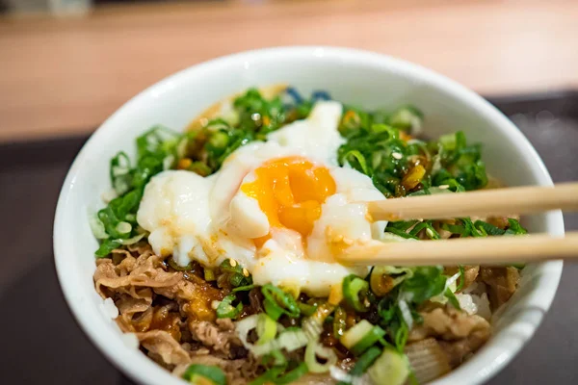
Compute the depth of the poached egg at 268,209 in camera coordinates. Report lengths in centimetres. around 25.6 cm
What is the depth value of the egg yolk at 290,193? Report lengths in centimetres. around 26.1 cm
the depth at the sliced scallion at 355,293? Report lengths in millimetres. around 241 mm
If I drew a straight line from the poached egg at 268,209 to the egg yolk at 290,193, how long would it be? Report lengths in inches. around 0.4 in
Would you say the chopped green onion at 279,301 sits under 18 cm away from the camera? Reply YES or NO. NO
